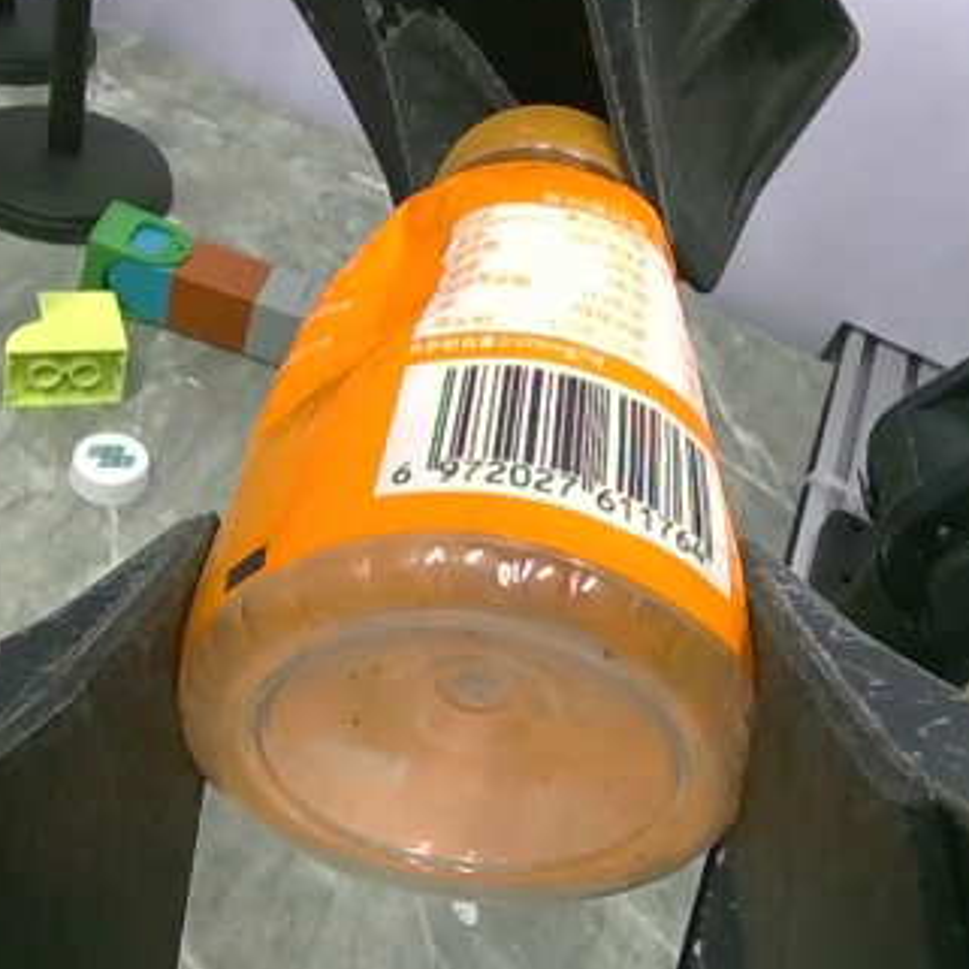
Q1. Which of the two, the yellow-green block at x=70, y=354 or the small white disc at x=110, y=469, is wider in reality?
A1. The yellow-green block.

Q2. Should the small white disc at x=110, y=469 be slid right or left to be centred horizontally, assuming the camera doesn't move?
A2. Right.

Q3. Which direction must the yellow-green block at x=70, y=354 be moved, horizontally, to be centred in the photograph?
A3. Right.

